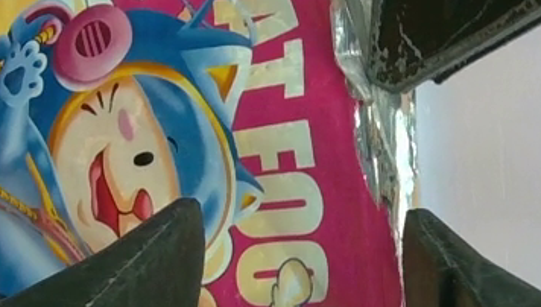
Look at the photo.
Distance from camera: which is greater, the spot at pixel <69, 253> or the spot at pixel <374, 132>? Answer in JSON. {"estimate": "spot at pixel <69, 253>"}
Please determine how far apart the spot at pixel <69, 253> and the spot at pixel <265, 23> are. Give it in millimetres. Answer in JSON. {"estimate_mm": 122}
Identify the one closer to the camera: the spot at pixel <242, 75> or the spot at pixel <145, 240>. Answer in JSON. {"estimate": "spot at pixel <145, 240>"}
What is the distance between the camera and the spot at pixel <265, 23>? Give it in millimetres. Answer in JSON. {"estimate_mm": 203}
